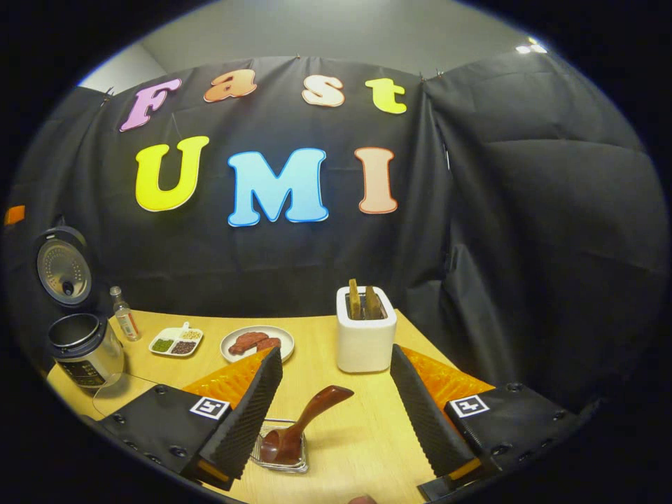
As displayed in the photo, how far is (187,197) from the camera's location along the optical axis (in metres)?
0.657

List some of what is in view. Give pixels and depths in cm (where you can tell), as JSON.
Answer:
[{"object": "white rectangular chopstick holder", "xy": [365, 339], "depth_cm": 40.0}, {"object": "cooker", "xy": [78, 336]}, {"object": "pale wooden table", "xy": [334, 413], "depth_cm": 31.0}, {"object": "dark brown wooden spoon", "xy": [299, 427]}, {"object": "small clear square dish", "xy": [282, 455]}, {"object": "small bottle", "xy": [125, 316]}]

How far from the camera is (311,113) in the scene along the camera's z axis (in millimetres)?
736

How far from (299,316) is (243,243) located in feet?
1.241

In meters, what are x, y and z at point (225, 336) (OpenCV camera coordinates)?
(-0.333, 0.286, 0.572)

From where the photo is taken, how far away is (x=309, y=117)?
73.7cm

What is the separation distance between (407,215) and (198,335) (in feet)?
2.918

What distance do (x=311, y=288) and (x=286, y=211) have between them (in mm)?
336

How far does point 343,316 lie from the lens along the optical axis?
0.419 metres

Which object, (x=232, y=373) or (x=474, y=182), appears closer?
(x=232, y=373)

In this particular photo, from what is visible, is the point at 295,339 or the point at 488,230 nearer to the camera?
the point at 295,339

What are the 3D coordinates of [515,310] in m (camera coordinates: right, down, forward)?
(0.598, 0.215, 0.544)

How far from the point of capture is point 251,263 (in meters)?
0.771

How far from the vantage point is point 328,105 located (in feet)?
2.442

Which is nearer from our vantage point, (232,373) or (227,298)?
(232,373)

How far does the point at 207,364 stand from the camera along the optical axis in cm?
42.6

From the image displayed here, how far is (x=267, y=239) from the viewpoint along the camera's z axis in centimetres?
77.1

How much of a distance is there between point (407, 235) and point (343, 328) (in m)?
0.593
